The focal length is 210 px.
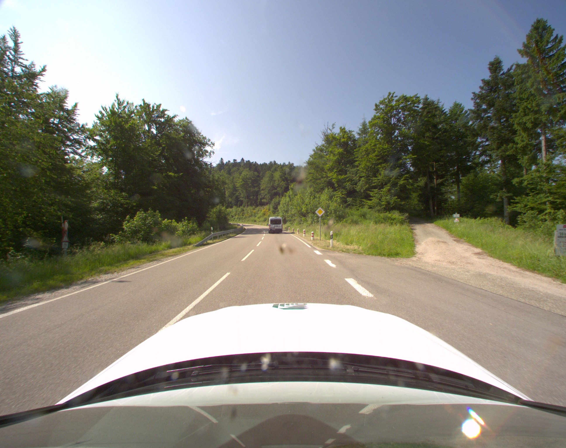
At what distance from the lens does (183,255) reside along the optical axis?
11347 millimetres

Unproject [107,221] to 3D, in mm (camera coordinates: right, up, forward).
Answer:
(-19603, 80, 23152)

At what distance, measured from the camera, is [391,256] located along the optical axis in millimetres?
10444

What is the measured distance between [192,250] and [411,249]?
1373 cm

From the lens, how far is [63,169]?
2246 cm

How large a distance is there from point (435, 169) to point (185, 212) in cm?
5028

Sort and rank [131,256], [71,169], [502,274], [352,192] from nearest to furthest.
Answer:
[502,274] < [131,256] < [71,169] < [352,192]

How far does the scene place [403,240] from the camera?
1575 cm

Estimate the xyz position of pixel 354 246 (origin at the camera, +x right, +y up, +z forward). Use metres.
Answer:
(4.26, -1.48, 13.25)

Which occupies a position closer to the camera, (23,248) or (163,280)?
(163,280)

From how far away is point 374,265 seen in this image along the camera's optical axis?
25.3 ft

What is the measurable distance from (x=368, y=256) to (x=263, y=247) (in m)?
6.34

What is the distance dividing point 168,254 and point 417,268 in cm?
1193

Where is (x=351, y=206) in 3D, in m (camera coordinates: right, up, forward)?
(12.60, 3.08, 41.09)

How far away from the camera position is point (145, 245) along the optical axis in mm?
12340

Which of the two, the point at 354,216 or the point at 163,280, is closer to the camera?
the point at 163,280

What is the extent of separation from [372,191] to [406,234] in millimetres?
21016

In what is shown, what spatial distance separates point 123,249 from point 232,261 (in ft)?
21.0

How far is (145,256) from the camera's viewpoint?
36.3ft

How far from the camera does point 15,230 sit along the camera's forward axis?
17.9 m

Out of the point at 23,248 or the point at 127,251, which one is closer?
the point at 127,251

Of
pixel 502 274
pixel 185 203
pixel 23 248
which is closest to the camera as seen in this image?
pixel 502 274

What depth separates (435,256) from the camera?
34.6 feet
